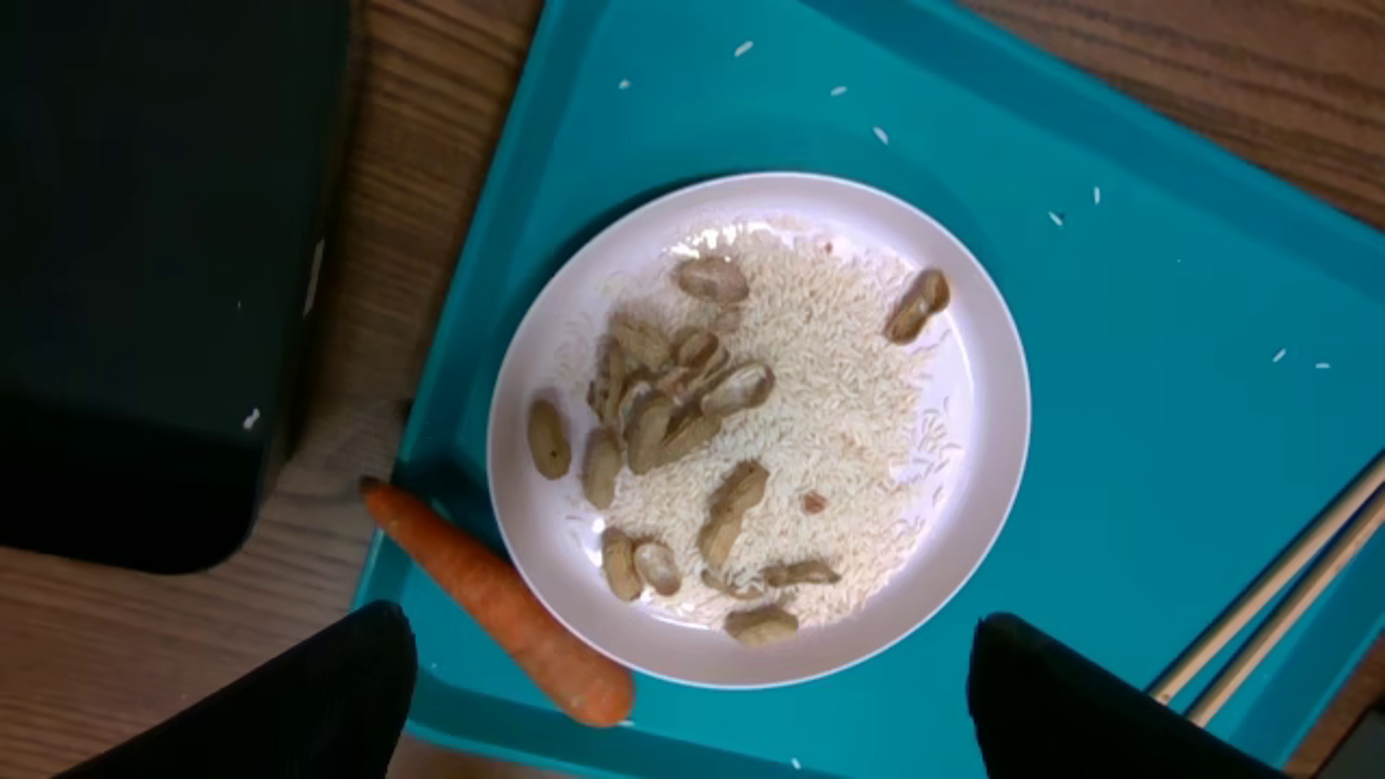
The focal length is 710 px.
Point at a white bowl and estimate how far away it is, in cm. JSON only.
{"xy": [689, 656], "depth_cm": 26.4}
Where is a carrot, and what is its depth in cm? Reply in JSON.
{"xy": [578, 678], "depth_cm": 24.6}
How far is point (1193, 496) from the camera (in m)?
0.290
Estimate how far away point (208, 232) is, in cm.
21.3
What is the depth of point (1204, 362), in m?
0.271
